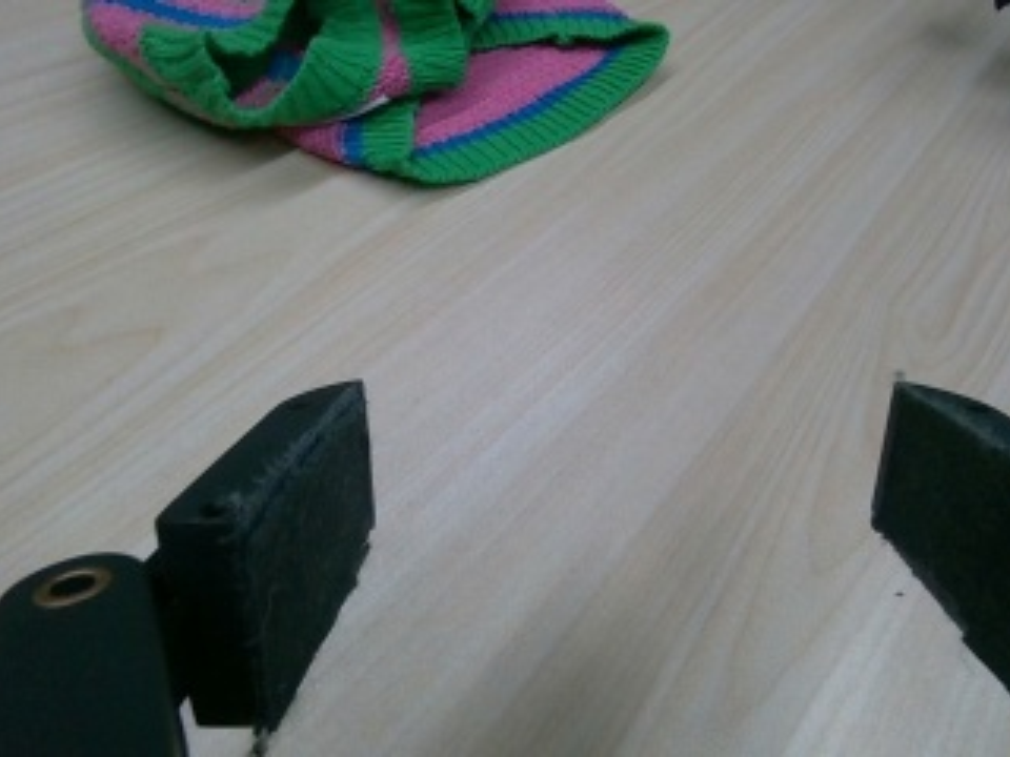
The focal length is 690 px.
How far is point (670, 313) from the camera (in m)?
0.207
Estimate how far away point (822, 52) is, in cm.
32.3
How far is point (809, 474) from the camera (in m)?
0.178
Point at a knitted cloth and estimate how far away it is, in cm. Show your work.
Location: (427, 89)
Edges: (143, 91), (632, 91)
Size in pixels = 632 - 143 = 489 px
Real size ≈ 17.4 cm
Distance = focal length × real size / size in pixels = 690 × 17.4 / 489 = 24.6 cm
